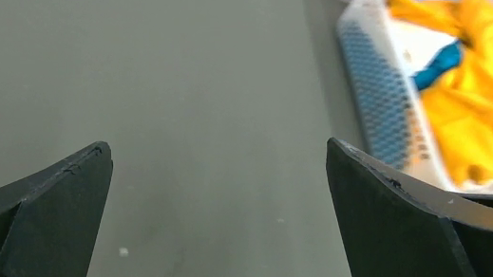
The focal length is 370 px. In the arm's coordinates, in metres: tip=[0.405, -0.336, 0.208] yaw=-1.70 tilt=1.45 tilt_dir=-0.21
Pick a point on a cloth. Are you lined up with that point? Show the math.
Cloth: at (468, 103)
Going straight down, the gripper lands at: (88, 234)
Error right in the image ≈ 0.348 m
Error up in the image ≈ 0.153 m
Image right, in the arm's axes = (cos(yaw), sin(yaw)) = (cos(-1.70), sin(-1.70)) = (-0.129, -0.992)
Image up, in the arm's axes = (-sin(yaw), cos(yaw)) = (0.992, -0.129)
Move = error right · image right + error up · image up = 0.348 · (-0.129, -0.992) + 0.153 · (0.992, -0.129) = (0.107, -0.365) m
New position = tip + move = (0.405, -0.336) + (0.107, -0.365) = (0.512, -0.701) m
Distance to move = √(0.107² + (-0.365)²) = 0.380 m
Lined up (within 0.02 m)? 0.380 ≥ 0.02, so no
